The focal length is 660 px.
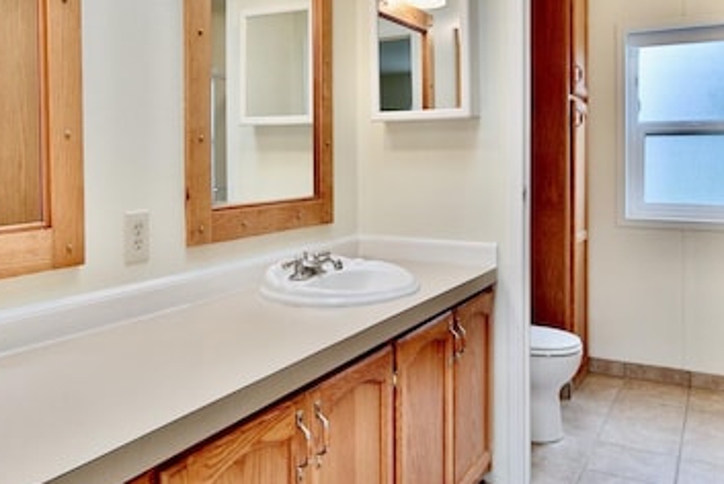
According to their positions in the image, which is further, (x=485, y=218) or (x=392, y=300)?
(x=485, y=218)

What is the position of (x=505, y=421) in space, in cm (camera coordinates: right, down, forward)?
(50, 62, 244)

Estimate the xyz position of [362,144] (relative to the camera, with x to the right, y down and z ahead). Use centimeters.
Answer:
(-1, -38, 253)

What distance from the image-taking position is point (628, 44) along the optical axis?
141 inches

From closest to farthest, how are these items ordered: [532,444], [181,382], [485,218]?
[181,382] < [485,218] < [532,444]

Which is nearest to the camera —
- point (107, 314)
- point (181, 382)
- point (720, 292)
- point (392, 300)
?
point (181, 382)

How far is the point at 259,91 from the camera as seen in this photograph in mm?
1966

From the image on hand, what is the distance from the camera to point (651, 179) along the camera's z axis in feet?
12.1

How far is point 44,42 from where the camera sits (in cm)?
125

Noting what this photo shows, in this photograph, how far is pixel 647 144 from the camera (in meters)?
3.68

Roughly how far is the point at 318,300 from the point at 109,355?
0.57 meters

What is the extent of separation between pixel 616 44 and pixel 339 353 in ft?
9.60

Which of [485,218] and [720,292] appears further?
[720,292]

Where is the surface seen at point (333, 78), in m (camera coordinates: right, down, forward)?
(-0.11, -0.59, 2.33)

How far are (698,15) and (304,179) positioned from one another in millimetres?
2432

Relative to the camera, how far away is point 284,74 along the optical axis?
207 centimetres

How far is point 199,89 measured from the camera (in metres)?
1.67

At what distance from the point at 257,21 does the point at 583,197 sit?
2.25 meters

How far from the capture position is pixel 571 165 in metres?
3.22

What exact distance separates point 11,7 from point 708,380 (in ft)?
11.8

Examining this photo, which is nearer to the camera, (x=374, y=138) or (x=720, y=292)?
(x=374, y=138)

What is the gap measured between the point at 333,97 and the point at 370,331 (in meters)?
1.14

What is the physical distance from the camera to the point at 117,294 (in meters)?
1.47
